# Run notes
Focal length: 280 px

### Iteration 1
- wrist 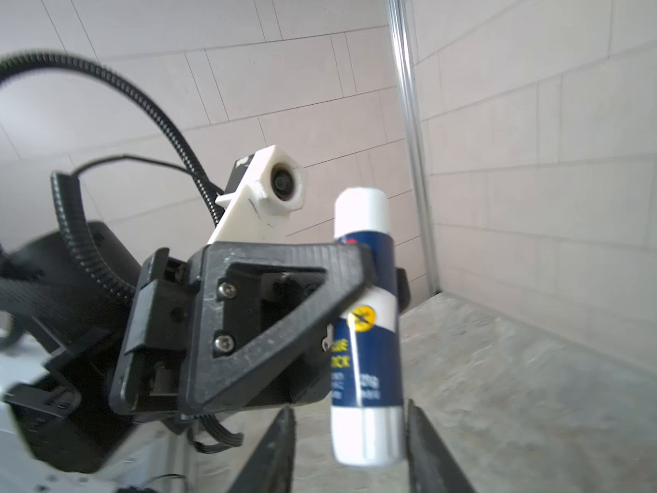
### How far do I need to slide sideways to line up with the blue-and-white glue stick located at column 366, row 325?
Right: 0.007 metres

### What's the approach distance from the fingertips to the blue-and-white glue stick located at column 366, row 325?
Around 0.013 metres


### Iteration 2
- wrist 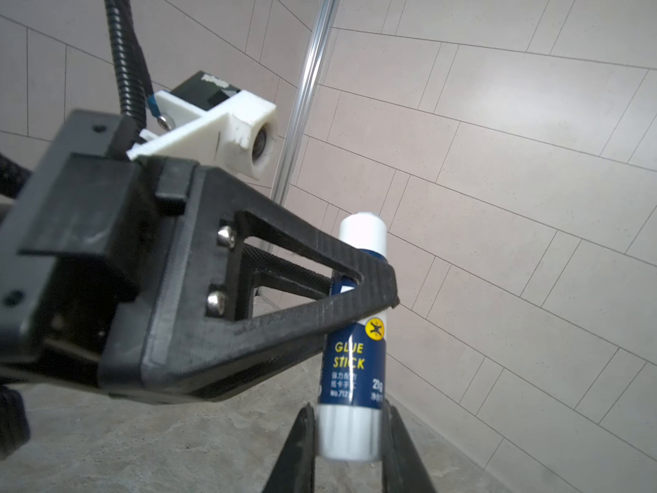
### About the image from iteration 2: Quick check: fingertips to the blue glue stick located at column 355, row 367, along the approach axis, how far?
Around 0.011 metres

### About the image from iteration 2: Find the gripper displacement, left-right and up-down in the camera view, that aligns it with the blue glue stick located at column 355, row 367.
Right: 0.003 metres / up: 0.013 metres

